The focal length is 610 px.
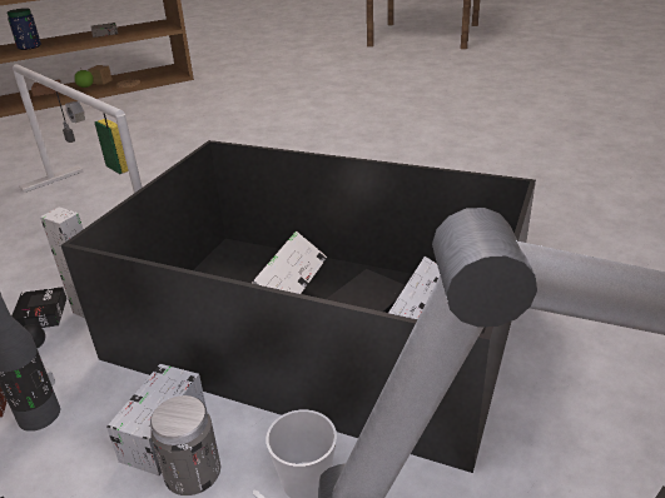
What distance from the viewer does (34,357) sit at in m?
0.813

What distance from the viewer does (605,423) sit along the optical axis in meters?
0.833

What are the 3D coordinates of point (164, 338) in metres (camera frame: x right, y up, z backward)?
(-0.245, -0.130, -0.876)

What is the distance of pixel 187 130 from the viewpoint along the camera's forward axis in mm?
1820

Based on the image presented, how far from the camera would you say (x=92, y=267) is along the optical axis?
85.5 cm

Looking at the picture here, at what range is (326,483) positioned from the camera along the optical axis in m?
0.607

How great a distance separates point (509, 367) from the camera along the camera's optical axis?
36.55 inches

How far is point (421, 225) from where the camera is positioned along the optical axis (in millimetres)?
1077

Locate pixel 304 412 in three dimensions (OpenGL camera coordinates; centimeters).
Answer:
(-3.5, -20.3, -75.7)

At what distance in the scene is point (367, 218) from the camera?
3.646 ft

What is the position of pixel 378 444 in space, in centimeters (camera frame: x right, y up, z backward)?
(3.9, -16.8, -52.4)

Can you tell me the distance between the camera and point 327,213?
1140 millimetres
